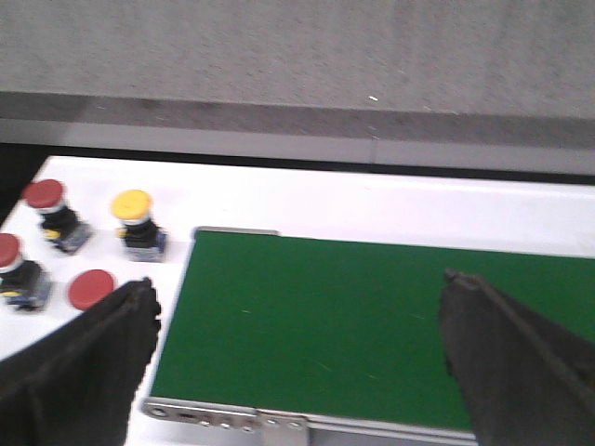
Operator: Does the green conveyor belt @ (307, 325) sit sideways between the yellow button @ (131, 204) and the image's right edge?
Robot: Yes.
Operator: Going left to right through the image, is the red button @ (91, 285) the first of the red button @ (91, 285) and the green conveyor belt @ (307, 325) you would count?
Robot: Yes.
Operator: With y pointing up, when moving the mouse from the green conveyor belt @ (307, 325) to the yellow button @ (131, 204), is the vertical offset positive or negative?
Robot: Positive.
